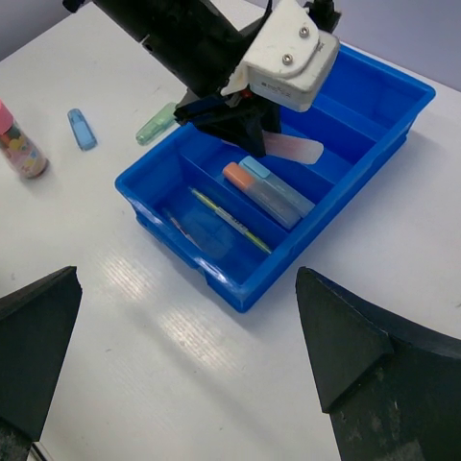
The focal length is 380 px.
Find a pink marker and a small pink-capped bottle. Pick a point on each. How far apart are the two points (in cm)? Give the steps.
Pink marker: at (293, 149), depth ≈ 35.2 cm
Small pink-capped bottle: at (8, 133), depth ≈ 47.4 cm
Gap in the image plane ≈ 33.4 cm
Depth gap = 47.4 − 35.2 = 12.2 cm
Distance = √(gap in the image plane² + depth gap²) = √(33.4² + 12.2²) = 35.6 cm
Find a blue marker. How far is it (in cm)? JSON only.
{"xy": [83, 128], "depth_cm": 56.5}
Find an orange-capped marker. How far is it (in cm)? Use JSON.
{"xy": [238, 178], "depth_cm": 48.1}
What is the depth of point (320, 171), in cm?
49.4
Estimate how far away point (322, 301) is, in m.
0.12
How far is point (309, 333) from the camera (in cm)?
12.9
